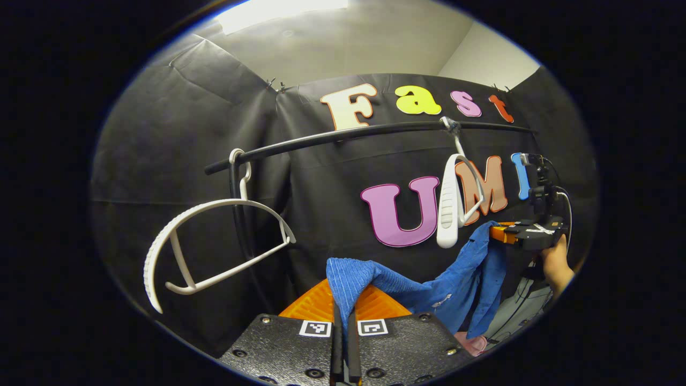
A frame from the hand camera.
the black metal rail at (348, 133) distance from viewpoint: 22.1 cm.
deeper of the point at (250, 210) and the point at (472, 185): The point at (472, 185).
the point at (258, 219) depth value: 52.0 cm.
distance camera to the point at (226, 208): 39.4 cm.
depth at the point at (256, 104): 56.7 cm.
